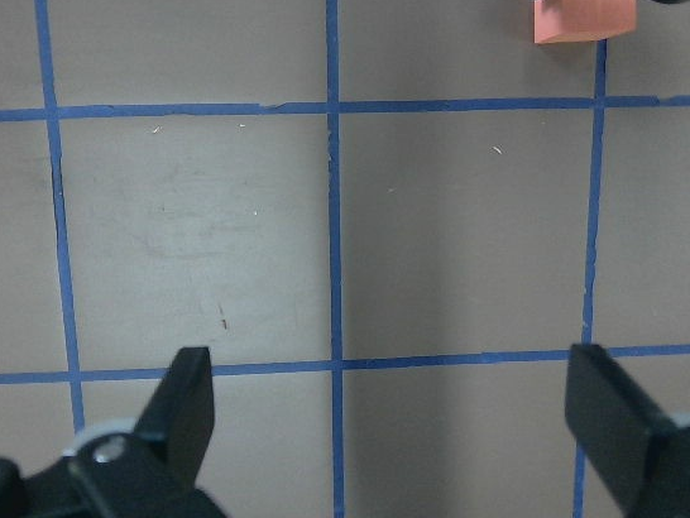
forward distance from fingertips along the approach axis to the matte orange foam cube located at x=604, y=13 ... 33.4 cm.
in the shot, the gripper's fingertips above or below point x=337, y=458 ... Above.
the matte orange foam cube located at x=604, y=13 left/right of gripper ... Right.
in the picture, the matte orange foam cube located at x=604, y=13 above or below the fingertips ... Above.
